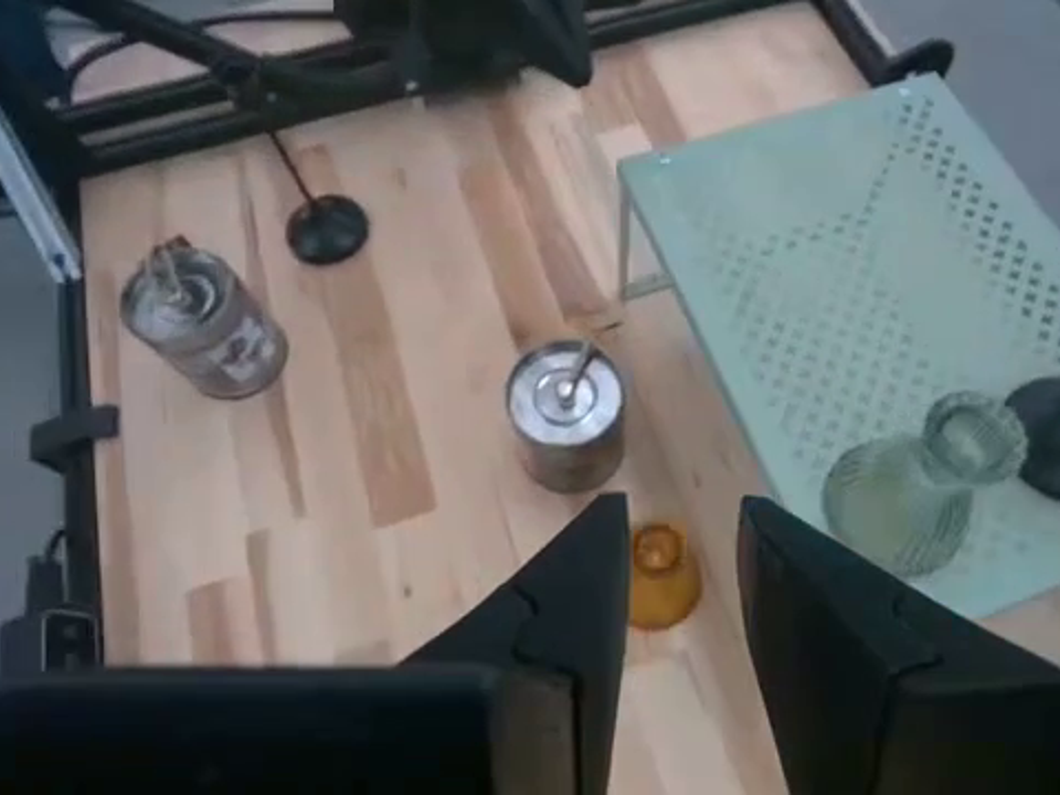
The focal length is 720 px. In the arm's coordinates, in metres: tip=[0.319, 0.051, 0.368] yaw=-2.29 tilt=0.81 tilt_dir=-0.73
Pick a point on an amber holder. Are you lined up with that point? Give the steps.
Amber holder: at (661, 577)
Going straight down, the gripper lands at: (624, 696)
Offset right in the image ~ 0.020 m
Offset up in the image ~ 0.060 m
Image right, in the arm's axes = (cos(yaw), sin(yaw)) = (cos(-2.29), sin(-2.29)) = (-0.659, -0.752)
Image up, in the arm's axes = (-sin(yaw), cos(yaw)) = (0.752, -0.659)
Move = offset right * image right + offset up * image up = 0.020 * (-0.659, -0.752) + 0.060 * (0.752, -0.659) = (0.032, -0.055) m
Goal = tip + move = (0.319, 0.051) + (0.032, -0.055) = (0.351, -0.004) m
Length of the move = sqrt(0.032**2 + (-0.055)**2) = 0.064 m
Lined up (within 0.02 m)? 0.064 >= 0.02, so no
